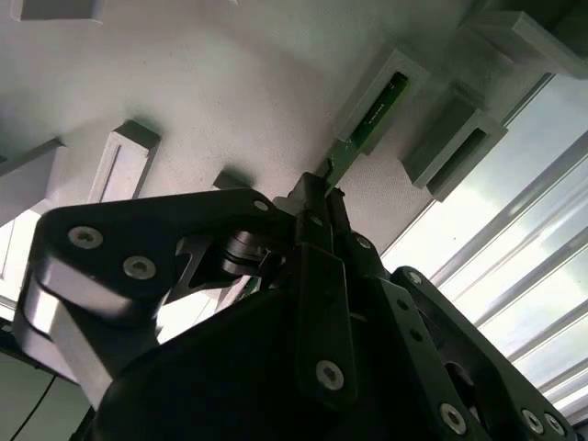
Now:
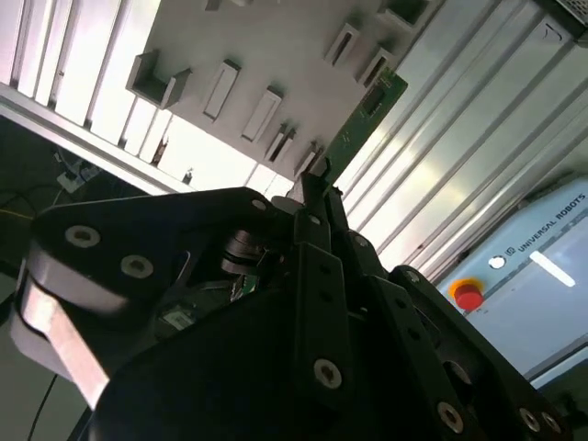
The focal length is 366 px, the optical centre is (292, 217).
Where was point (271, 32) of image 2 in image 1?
[217, 67]
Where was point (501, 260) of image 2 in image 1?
out of view
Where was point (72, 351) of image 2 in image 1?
on the gripper
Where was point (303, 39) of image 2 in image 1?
[289, 82]
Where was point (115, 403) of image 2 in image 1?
on the gripper
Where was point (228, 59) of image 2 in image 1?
[131, 121]
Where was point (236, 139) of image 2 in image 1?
hidden
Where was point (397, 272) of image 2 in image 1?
on the gripper
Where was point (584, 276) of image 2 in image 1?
out of view
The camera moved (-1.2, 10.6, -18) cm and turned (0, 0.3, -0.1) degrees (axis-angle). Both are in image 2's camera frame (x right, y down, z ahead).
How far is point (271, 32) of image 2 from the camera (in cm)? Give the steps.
In image 1: (217, 67)
Lens distortion: small
Corrected for the turn = (217, 67) rotated by (0, -0.3, 0.1) degrees = (215, 67)
Disparity in x = 215 − 271 = -56 px
Pixels from centre = 215 − 292 = -77 px
Depth = (focal length × move right − pixels from centre × move ahead) / disparity = (366 × (-1.2) − (-77) × (-18)) / (-56) = (-439.2 − 1386) / (-56) = -1825.2 / (-56) = 32.6 cm
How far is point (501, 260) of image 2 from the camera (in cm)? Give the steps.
In image 1: out of view, so can't triangulate
Depth ≈ 39.9 cm
